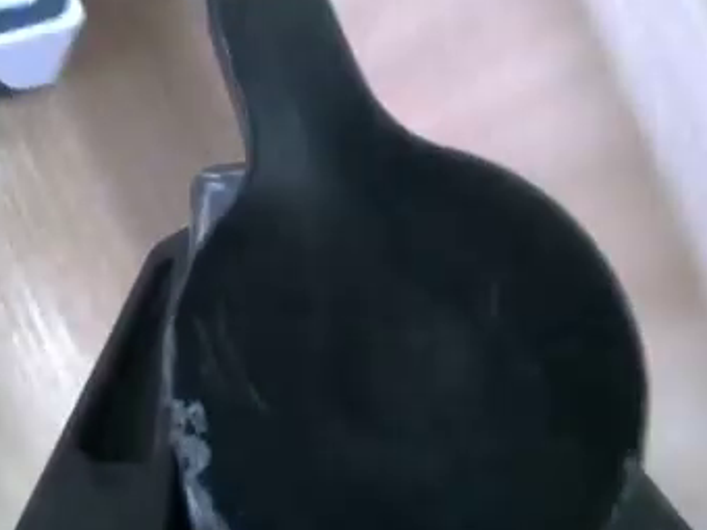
| point x=140, y=242 camera range | 34 centimeters. |
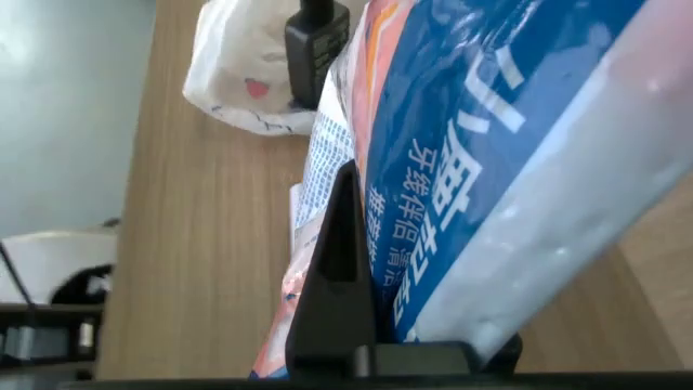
| point x=92, y=213 camera range | 113 centimeters. |
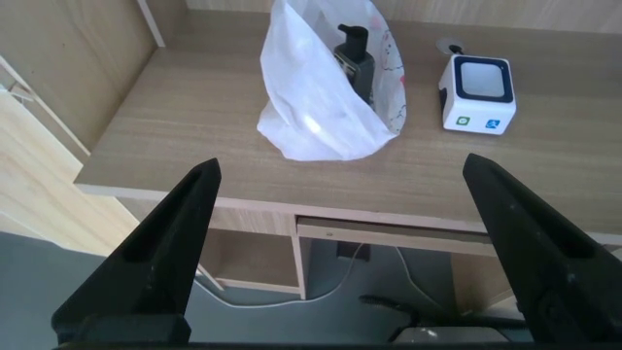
| point x=208, y=93 camera range | 55 centimeters. |
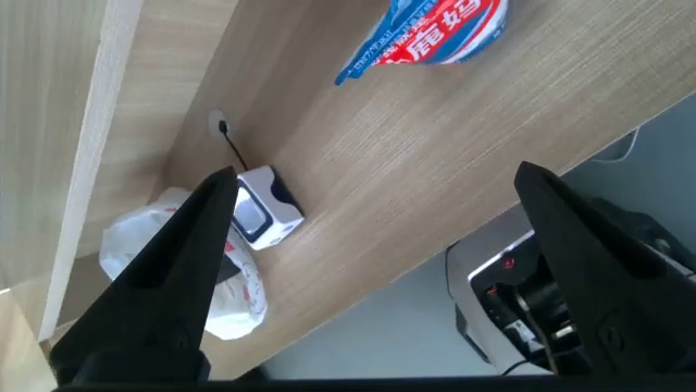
| point x=285, y=53 camera range | 52 centimeters. |
